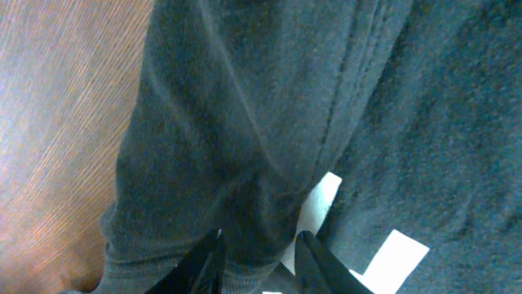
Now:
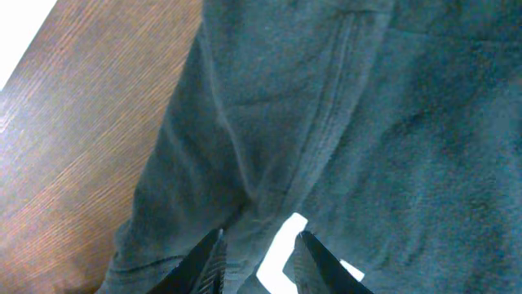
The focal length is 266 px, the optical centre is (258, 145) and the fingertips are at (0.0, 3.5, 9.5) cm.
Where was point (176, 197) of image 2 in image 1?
[173, 166]
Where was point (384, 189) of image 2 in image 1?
[463, 119]
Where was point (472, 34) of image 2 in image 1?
out of view
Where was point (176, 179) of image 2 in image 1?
[169, 142]
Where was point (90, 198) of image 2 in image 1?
[79, 178]
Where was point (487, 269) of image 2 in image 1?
out of view
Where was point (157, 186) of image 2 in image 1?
[146, 155]
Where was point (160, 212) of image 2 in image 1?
[153, 188]
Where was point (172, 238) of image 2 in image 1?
[172, 219]
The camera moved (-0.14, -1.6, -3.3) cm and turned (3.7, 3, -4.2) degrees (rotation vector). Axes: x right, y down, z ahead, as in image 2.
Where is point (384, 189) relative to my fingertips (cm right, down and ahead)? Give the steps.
Match in image 1: (463, 119)
Lens distortion: small
Corrected for the turn = (463, 119) rotated by (-3.7, -3, 4.2) degrees = (442, 151)
Shift in x = 442 - 384 = 58 px
Pixels from centre = 442 - 258 = 184 px
Depth = (focal length · move right - pixels from centre · move ahead) / shift = (266 · (-0.14) - 184 · (-3.3)) / 58 = (-37.24 - (-607.2)) / 58 = 569.96 / 58 = 9.8 cm
Right of the camera = (x - centre x) · depth / focal length = (384 - 258) · 9.8 / 266 = 4.6 cm
Down from the camera = (y - centre y) · depth / focal length = (189 - 145) · 9.8 / 266 = 1.6 cm
From the fingertips = (right, down, depth) - fingertips = (4.6, 1.6, 9.8) - (0.0, 3.5, 9.5) = (4.6, -1.9, 0.3) cm
Between the fingers? maybe
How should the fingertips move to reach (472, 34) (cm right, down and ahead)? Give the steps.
Match in image 1: out of view, so can't triangulate
Estimated depth ≈ 8.7 cm
Right of the camera = (x - centre x) · depth / focal length = (472 - 258) · 8.7 / 266 = 7.0 cm
Down from the camera = (y - centre y) · depth / focal length = (34 - 145) · 8.7 / 266 = -3.6 cm
From the fingertips = (right, down, depth) - fingertips = (7.0, -3.6, 8.7) - (0.0, 3.5, 9.5) = (7.0, -7.1, -0.8) cm
Between the fingers? no
